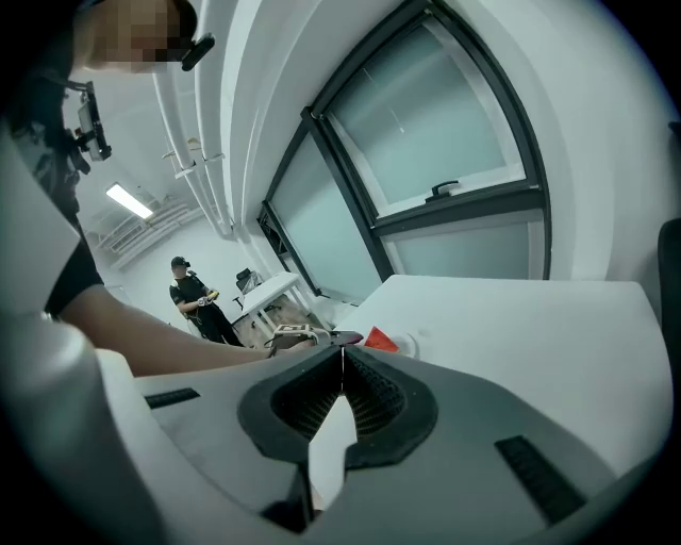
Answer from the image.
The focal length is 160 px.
<question>Estimate the distance from the camera to the surface at (x=366, y=165).
(A) 33.2 in (B) 55.9 in</question>
<answer>(A)</answer>
<question>If you measured from the camera, how much farther would the surface at (x=350, y=282) be than the surface at (x=403, y=320)?
(A) 87.4 in (B) 216.8 in (C) 55.5 in (D) 137.7 in</question>
<answer>(C)</answer>
<question>For this image, determine the depth of the surface at (x=479, y=203).
(A) 19.7 in (B) 39.5 in</question>
<answer>(A)</answer>
<question>What is the true 3D distance from the surface at (x=479, y=203) to the surface at (x=350, y=282)?
(A) 27.8 in (B) 120.1 in (C) 57.8 in (D) 249.3 in</question>
<answer>(C)</answer>
<question>Work out how far the surface at (x=223, y=279) is from the camera's viewpoint.
(A) 81.2 in (B) 46.1 in (C) 143.3 in</question>
<answer>(C)</answer>
